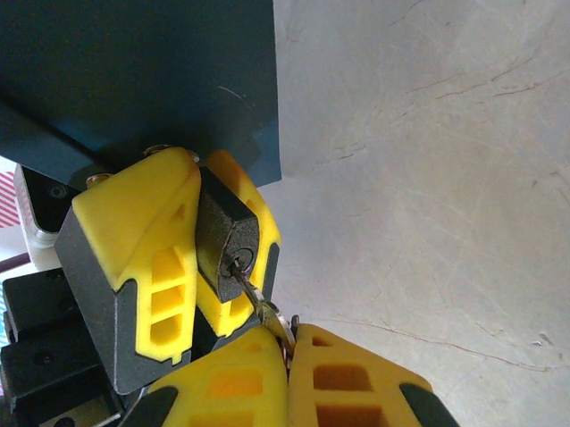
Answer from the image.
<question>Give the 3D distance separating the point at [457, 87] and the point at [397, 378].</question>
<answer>9.0 centimeters.</answer>
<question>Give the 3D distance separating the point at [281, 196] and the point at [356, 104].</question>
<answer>8.2 centimeters.</answer>
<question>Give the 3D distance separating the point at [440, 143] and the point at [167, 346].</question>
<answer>11.1 centimeters.</answer>
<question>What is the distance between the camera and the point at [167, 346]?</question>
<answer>11.0 centimeters.</answer>
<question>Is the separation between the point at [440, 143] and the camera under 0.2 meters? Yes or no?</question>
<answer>Yes.</answer>
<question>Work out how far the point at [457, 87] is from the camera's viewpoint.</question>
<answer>11.0 centimeters.</answer>
